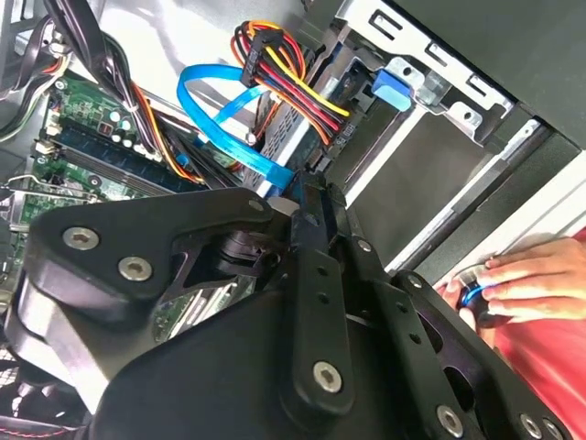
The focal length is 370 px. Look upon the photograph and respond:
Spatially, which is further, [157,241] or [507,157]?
[507,157]

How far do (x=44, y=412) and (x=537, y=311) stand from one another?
483 mm

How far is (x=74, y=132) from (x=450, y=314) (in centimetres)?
29.8

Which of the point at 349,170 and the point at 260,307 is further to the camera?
the point at 349,170

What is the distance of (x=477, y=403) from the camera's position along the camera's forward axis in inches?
3.43

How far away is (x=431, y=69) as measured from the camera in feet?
0.450

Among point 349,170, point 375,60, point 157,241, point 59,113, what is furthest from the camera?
point 59,113

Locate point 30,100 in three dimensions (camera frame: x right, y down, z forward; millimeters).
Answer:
(-200, -90, 275)

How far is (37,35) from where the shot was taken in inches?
7.58

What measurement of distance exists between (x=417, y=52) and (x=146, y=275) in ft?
0.396

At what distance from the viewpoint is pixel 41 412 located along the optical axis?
11.88 inches

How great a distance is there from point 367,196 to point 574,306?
10.66 inches

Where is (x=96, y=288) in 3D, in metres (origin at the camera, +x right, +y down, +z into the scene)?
(-0.034, 0.012, 0.063)

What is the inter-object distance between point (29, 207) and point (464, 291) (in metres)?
0.472

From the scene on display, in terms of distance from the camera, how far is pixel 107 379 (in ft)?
0.199

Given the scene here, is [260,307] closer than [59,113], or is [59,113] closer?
[260,307]

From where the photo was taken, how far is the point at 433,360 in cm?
7.8

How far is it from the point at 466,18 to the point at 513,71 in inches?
1.12

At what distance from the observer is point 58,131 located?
10.80 inches

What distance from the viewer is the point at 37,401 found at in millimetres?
305

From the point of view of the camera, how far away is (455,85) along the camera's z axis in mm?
141

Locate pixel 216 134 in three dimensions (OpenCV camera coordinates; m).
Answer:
(-0.032, -0.036, 0.154)

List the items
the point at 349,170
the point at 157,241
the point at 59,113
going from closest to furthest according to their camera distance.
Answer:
the point at 157,241, the point at 349,170, the point at 59,113
